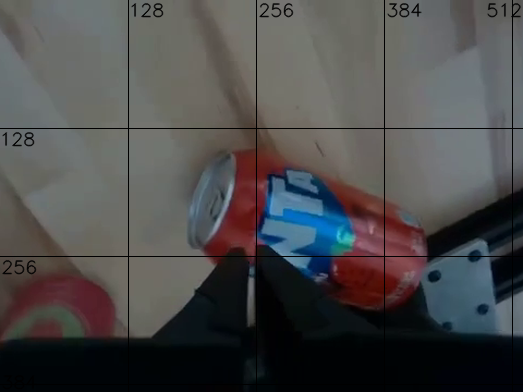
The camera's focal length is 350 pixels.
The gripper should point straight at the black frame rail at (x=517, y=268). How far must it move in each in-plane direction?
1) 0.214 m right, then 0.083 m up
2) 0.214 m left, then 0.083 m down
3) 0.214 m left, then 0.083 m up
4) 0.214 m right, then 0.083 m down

4) 0.214 m right, then 0.083 m down

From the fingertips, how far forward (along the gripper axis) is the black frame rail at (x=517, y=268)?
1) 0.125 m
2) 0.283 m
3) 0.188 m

1) 0.125 m

